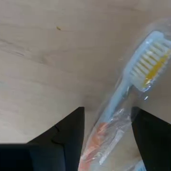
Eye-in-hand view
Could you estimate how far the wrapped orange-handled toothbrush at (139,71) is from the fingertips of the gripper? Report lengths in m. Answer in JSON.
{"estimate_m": 0.039}
